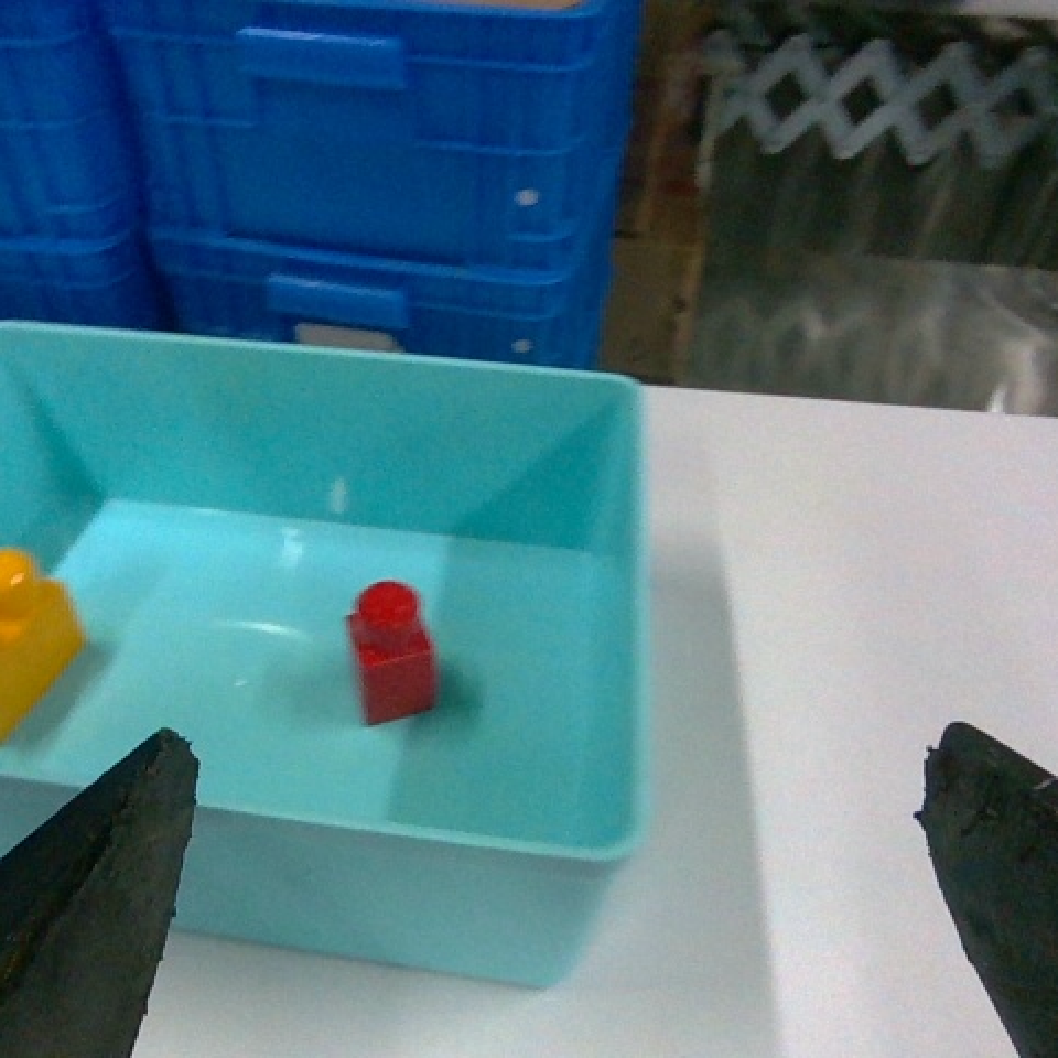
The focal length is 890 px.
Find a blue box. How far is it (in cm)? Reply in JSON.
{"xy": [444, 133], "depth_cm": 55.6}
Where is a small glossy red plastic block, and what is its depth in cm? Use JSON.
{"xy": [395, 655], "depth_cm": 35.5}
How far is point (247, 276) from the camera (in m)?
0.65
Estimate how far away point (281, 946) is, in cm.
30.0
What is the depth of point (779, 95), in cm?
131.3
